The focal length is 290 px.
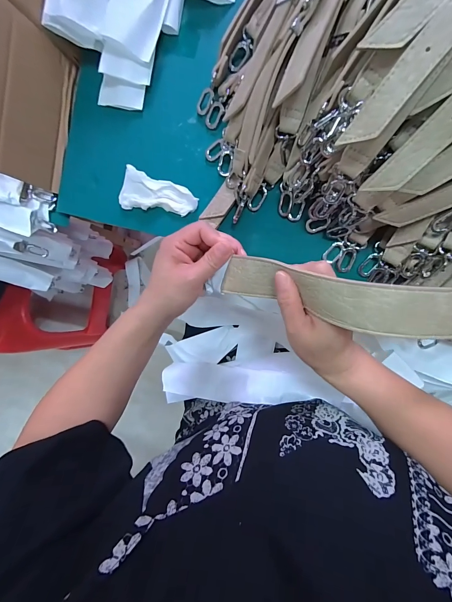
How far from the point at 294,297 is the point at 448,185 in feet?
0.55

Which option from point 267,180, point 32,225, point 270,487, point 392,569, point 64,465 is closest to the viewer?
point 392,569

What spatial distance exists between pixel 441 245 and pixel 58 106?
18.40 inches

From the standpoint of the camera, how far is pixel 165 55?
361mm

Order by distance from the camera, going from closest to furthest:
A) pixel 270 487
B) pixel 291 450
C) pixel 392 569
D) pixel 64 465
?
pixel 392 569 < pixel 270 487 < pixel 291 450 < pixel 64 465

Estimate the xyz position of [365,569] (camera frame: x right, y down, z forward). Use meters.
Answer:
(0.085, 0.161, 0.163)

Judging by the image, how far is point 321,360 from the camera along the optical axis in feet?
0.87

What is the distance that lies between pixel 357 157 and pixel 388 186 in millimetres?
35

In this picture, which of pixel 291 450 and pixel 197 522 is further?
pixel 291 450

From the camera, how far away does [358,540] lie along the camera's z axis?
17.4 centimetres

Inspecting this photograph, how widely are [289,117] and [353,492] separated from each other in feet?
1.12

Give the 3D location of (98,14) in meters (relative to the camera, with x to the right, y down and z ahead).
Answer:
(-0.136, -0.314, 0.333)

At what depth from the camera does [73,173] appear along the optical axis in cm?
39.0

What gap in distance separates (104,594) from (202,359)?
318 mm

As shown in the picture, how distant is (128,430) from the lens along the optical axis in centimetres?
117.7

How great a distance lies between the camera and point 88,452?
0.972ft

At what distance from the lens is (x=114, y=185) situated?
1.236 feet

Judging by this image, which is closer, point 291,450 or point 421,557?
point 421,557

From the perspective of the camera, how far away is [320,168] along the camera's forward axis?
284mm

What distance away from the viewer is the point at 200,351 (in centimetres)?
47.8

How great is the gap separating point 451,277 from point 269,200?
217 millimetres

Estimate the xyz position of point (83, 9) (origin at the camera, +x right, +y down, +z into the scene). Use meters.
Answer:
(-0.151, -0.315, 0.330)

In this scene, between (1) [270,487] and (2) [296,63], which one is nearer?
(1) [270,487]
